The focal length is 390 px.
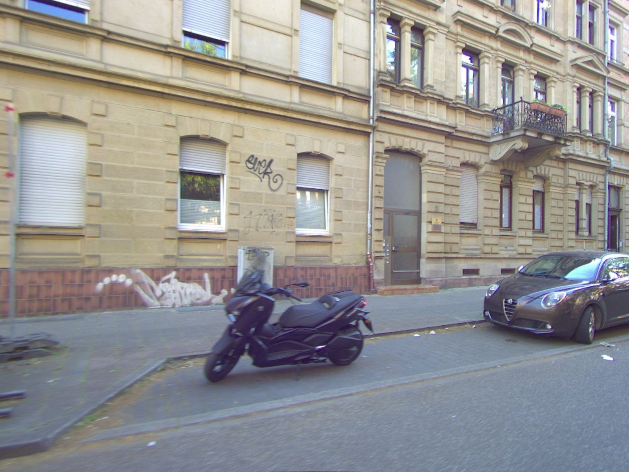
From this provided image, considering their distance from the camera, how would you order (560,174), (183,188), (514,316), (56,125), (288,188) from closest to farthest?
(514,316) → (56,125) → (288,188) → (183,188) → (560,174)

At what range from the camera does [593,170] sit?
16.3 m

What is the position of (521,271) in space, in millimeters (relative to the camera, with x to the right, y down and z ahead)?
(3661, 612, 6822)

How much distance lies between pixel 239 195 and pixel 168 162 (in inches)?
66.5

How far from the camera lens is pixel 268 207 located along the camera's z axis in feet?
31.2

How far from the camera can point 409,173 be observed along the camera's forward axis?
12211 mm

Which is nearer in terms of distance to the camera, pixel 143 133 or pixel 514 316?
pixel 514 316

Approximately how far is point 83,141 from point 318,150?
5344mm

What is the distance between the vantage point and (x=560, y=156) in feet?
49.8

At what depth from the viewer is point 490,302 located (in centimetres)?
690

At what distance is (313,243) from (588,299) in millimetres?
6047

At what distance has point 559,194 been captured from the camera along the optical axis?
50.0ft

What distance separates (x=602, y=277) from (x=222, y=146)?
8072 millimetres

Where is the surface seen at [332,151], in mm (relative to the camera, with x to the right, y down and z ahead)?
(497, -2198, 10456)

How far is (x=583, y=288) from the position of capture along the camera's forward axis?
20.4ft

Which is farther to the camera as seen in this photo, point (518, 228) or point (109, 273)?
point (518, 228)

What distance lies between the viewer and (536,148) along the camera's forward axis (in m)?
13.6

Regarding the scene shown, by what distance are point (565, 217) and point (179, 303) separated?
14675 mm

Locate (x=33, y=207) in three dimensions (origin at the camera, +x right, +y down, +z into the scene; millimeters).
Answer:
(-5390, -527, 7463)

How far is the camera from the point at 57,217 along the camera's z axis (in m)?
7.66

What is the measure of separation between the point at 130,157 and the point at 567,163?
15611 mm

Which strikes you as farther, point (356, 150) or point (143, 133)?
point (356, 150)

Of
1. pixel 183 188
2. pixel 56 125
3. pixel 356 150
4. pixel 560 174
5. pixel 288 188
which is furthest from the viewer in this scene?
pixel 560 174
